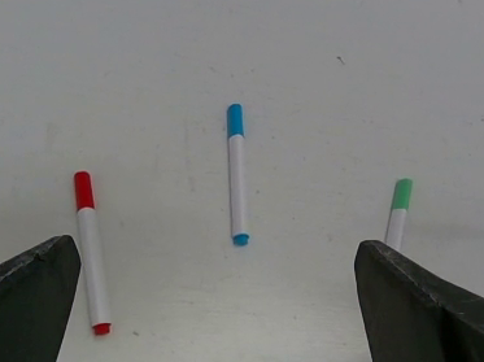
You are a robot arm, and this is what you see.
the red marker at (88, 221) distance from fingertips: 25 centimetres
